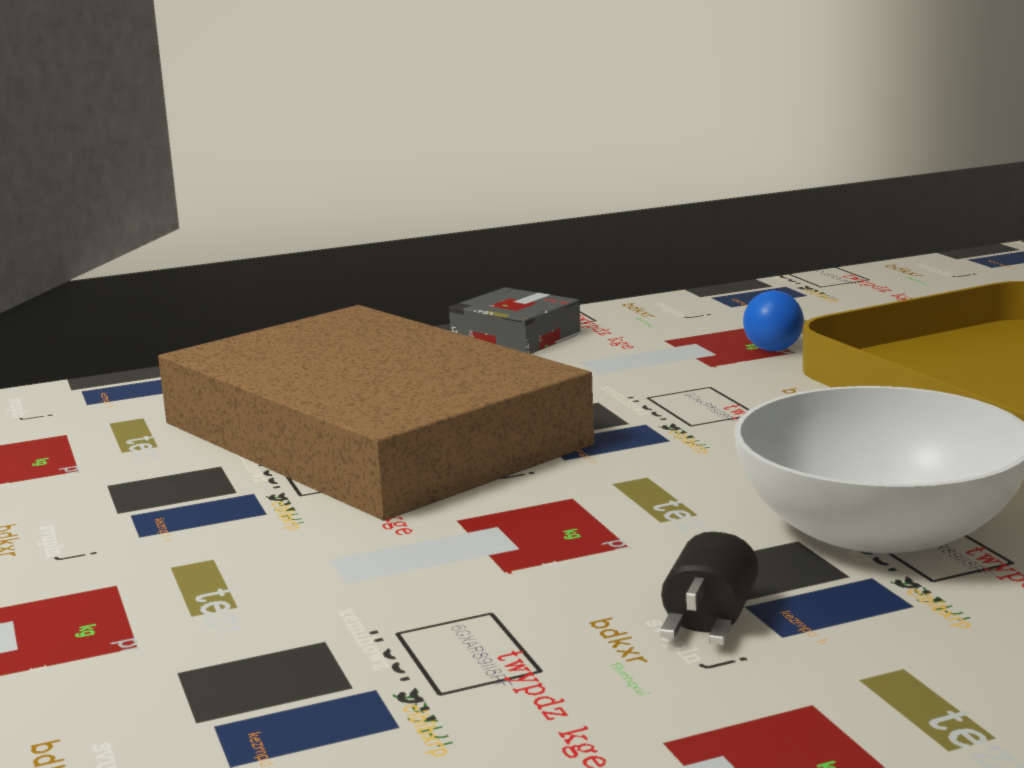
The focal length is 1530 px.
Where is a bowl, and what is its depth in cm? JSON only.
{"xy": [882, 454], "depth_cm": 83.9}
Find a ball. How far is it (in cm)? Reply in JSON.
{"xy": [773, 320], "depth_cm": 106.8}
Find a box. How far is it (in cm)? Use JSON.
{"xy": [517, 319], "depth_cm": 110.3}
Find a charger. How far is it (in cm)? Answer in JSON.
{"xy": [709, 585], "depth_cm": 68.1}
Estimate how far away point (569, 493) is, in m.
0.855
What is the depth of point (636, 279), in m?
5.015
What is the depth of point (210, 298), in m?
5.023
